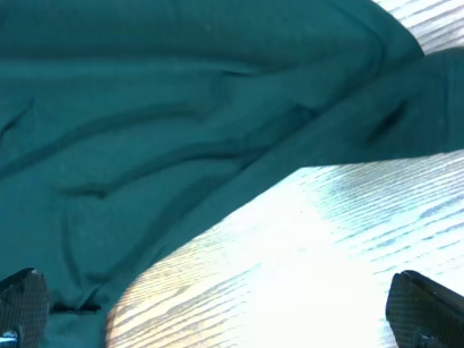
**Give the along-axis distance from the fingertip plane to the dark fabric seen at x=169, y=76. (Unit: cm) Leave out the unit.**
24.6

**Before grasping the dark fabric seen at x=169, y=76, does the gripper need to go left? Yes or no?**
Yes

